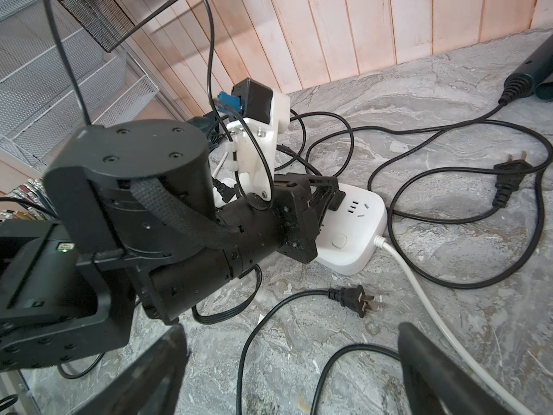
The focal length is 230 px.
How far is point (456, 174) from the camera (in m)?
0.282
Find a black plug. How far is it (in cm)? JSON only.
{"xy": [352, 298], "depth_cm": 23.3}
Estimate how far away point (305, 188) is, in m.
0.198
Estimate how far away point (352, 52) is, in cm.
50.1
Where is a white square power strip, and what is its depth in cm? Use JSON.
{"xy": [352, 225], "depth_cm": 26.9}
